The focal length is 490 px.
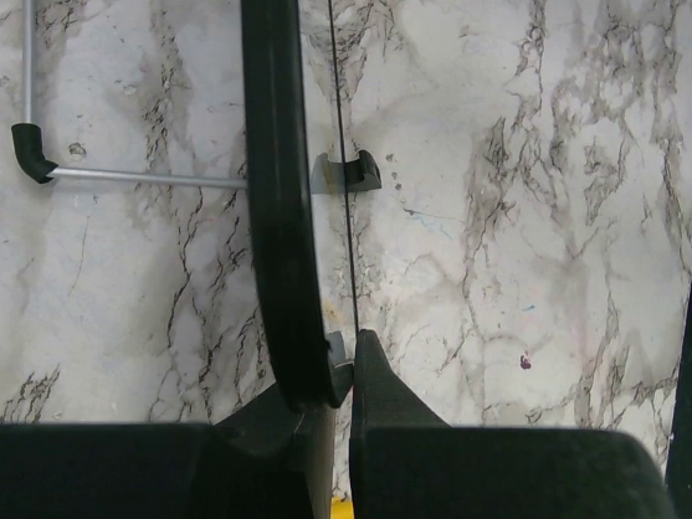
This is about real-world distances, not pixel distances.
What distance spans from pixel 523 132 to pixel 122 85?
0.256m

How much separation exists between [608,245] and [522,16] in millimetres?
186

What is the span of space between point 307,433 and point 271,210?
36mm

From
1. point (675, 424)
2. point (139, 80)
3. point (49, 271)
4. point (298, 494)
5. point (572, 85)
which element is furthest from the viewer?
point (572, 85)

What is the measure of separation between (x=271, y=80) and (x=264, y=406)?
55 millimetres

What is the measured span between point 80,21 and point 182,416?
0.652ft

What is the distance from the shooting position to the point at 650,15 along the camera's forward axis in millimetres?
435

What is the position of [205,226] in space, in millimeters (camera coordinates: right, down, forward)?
(-70, -16, 249)

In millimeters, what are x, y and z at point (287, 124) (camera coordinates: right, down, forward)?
(-7, -17, 64)

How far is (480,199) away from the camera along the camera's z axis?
31.7 cm

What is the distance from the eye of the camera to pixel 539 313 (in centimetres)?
31.4

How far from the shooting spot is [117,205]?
23.7 cm

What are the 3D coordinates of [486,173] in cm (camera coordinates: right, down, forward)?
(9.4, -5.8, 32.4)

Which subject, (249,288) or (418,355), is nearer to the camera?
(249,288)

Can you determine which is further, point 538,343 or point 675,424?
point 675,424

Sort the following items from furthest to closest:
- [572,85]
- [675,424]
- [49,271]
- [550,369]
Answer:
[572,85] → [675,424] → [550,369] → [49,271]

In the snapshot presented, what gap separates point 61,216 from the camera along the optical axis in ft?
0.745

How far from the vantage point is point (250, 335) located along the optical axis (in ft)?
0.804

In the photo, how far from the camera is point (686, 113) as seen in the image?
1.389 feet

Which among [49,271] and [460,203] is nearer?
[49,271]

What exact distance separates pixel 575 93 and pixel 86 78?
334mm

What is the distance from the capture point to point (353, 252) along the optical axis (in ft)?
0.906

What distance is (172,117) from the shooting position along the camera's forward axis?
25.4 cm
